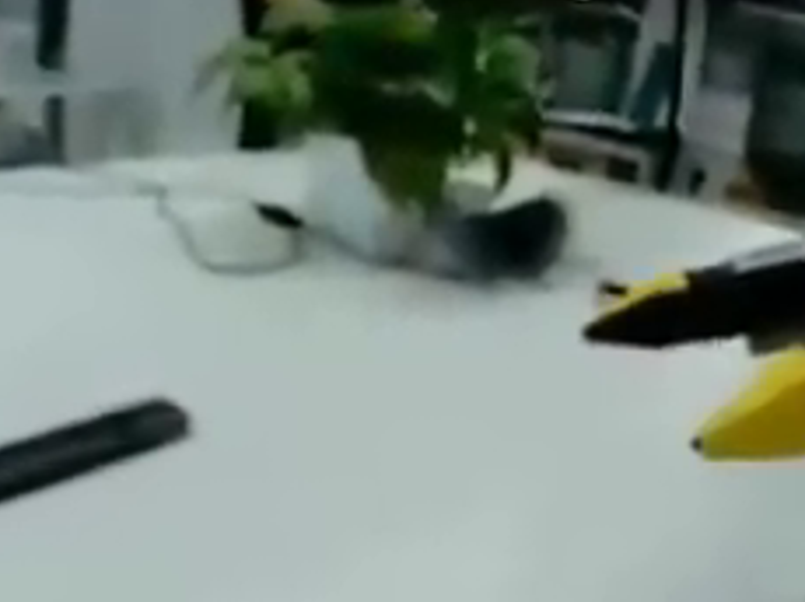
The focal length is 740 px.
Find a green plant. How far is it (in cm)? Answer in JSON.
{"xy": [428, 82], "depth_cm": 72.0}
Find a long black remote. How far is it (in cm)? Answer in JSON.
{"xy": [1, 474], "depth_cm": 36.1}
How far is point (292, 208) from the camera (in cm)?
102.8
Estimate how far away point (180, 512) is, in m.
0.37
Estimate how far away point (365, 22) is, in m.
0.77
